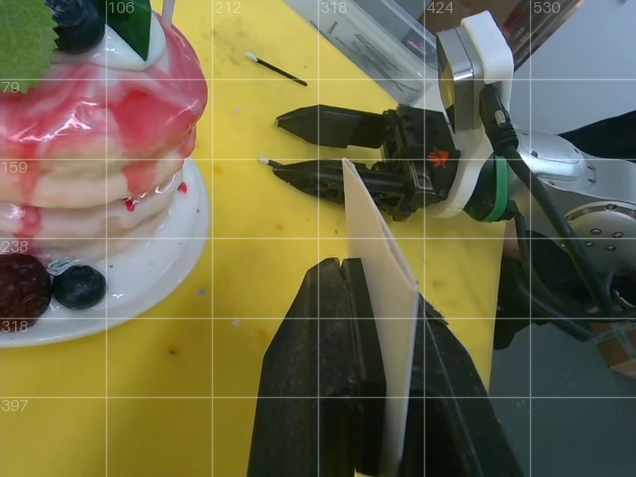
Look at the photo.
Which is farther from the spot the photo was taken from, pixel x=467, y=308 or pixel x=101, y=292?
pixel x=467, y=308

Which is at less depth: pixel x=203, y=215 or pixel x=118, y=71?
pixel x=118, y=71

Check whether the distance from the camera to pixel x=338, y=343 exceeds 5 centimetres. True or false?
true

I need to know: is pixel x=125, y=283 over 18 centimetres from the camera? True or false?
false

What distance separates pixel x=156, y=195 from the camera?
12.5 centimetres

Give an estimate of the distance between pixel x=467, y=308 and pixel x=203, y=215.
17.0 centimetres

